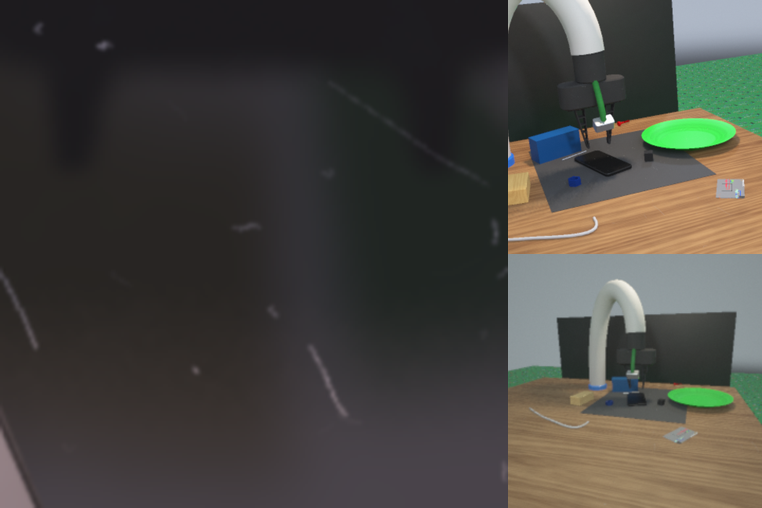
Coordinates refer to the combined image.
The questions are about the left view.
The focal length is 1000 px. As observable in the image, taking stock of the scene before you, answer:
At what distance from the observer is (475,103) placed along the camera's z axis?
0.099 metres

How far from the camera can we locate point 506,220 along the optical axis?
0.105 m

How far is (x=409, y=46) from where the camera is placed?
9.6 cm

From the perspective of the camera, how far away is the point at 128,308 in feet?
0.364

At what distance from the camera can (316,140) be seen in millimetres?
101
